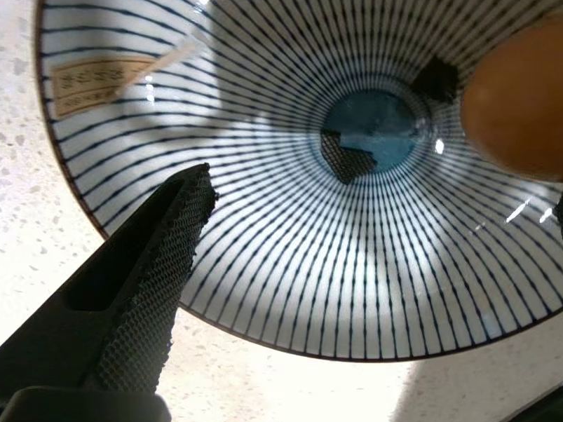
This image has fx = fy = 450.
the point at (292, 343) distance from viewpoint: 0.182 meters
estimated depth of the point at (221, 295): 0.179 meters
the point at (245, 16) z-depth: 0.134 meters
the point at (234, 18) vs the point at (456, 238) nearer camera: the point at (234, 18)
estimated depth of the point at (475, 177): 0.152 meters
